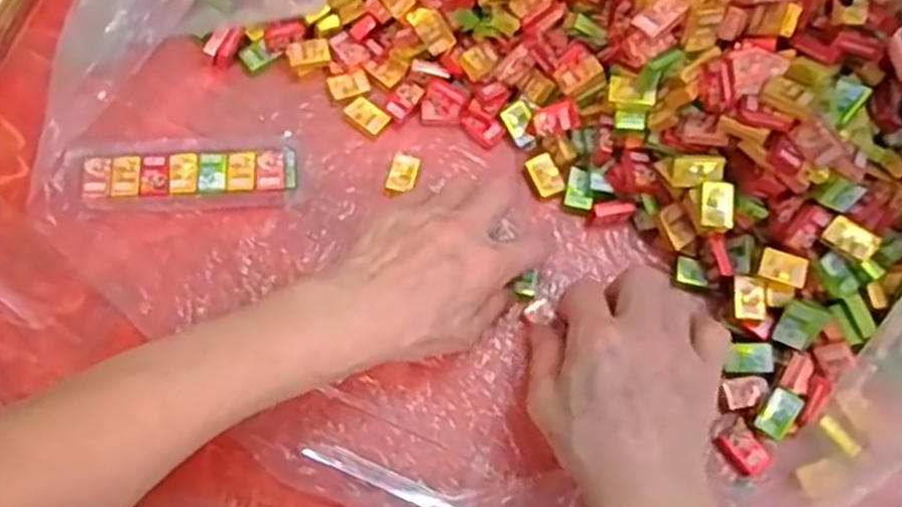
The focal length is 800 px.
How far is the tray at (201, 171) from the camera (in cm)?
48.3
